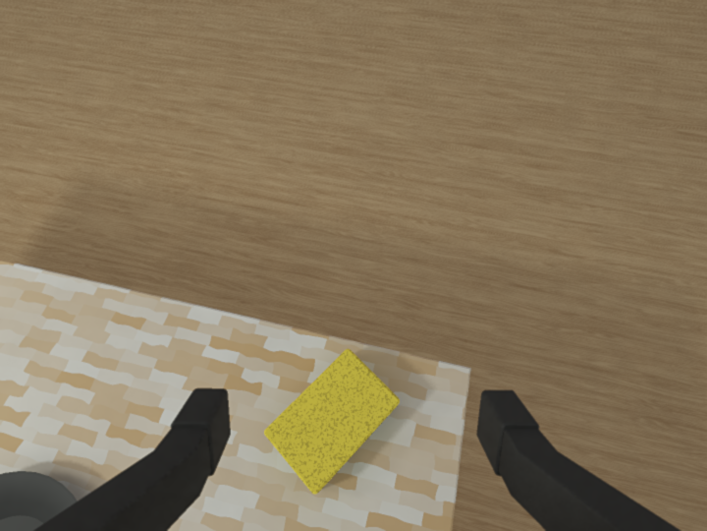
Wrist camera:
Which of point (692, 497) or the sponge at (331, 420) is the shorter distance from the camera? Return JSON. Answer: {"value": "sponge at (331, 420)"}
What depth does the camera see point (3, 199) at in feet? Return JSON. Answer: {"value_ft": 4.3}
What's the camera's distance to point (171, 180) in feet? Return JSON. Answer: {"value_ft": 4.3}
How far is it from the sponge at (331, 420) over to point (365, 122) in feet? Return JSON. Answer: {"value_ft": 3.9}
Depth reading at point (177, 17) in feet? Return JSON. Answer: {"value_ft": 5.4}
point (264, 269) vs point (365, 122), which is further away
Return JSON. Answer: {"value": "point (365, 122)"}
